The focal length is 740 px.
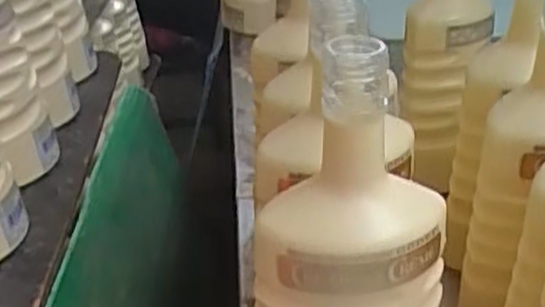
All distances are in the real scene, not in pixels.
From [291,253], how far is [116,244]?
1.347 feet

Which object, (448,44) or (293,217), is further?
(448,44)

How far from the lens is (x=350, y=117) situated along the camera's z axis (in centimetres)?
35.4

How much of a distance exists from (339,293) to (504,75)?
8.34 inches

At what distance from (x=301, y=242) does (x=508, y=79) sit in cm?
20.9

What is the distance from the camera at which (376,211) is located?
1.145ft

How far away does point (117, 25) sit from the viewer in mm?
1248

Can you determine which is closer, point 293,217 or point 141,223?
point 293,217

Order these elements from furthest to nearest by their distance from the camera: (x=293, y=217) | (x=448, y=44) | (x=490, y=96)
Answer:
(x=448, y=44), (x=490, y=96), (x=293, y=217)

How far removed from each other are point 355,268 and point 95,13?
0.77 meters

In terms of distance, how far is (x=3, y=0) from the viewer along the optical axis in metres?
0.63

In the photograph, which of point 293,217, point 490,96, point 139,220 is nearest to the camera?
point 293,217

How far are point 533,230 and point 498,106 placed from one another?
0.11 meters

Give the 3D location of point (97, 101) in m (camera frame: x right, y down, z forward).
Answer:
(-0.198, -0.058, 0.868)

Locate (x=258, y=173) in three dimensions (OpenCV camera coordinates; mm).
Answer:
(-7, 12, 422)

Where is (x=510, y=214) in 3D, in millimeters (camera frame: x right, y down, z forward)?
(150, 38, 454)

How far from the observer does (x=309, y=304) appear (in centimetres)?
36.6

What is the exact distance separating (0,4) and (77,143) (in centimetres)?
18.5

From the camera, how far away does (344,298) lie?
1.181ft

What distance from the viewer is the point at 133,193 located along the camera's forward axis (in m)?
0.82

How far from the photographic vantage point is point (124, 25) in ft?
4.15

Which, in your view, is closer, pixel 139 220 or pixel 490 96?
pixel 490 96

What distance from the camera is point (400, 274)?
35.7cm
